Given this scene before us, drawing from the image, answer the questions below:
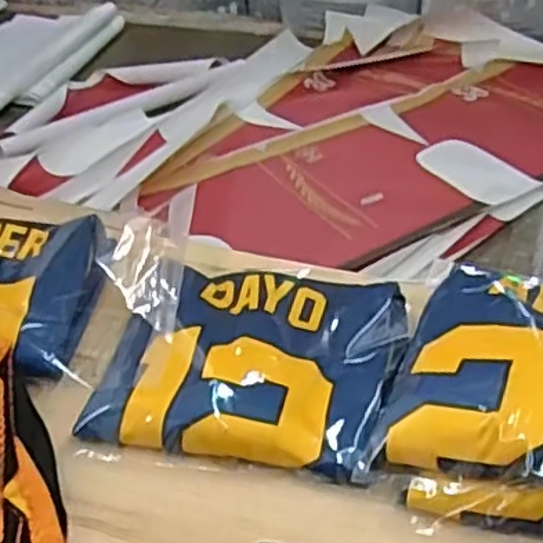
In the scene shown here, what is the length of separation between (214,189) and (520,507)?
1690 millimetres

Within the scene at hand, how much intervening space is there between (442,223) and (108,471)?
5.131 feet

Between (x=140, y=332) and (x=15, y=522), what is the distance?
0.199m

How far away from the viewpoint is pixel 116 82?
2752 millimetres

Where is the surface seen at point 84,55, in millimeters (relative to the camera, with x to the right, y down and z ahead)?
(-645, -734, 2789)

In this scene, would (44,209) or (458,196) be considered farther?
(458,196)

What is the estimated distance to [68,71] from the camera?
107.44 inches

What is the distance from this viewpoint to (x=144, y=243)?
71.7 cm

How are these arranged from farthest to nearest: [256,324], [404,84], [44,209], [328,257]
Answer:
1. [404,84]
2. [328,257]
3. [44,209]
4. [256,324]

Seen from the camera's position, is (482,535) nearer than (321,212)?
Yes

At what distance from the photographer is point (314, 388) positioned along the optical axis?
1.974 feet

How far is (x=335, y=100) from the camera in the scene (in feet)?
8.499

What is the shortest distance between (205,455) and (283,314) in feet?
0.481

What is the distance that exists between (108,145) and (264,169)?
1.574 ft

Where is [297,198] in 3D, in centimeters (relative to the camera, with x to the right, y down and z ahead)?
(6.7, -18.8, 212.6)

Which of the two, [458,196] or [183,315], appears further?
[458,196]

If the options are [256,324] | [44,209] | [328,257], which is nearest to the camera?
[256,324]

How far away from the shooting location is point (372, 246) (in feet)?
6.484

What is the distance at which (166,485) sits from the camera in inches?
22.73

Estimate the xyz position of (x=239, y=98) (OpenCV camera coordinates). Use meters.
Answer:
(-0.104, -0.537, 2.560)

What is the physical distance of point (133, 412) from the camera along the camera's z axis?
60.7cm

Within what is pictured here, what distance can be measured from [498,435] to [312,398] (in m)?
0.142

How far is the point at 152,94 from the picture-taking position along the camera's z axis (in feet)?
8.519
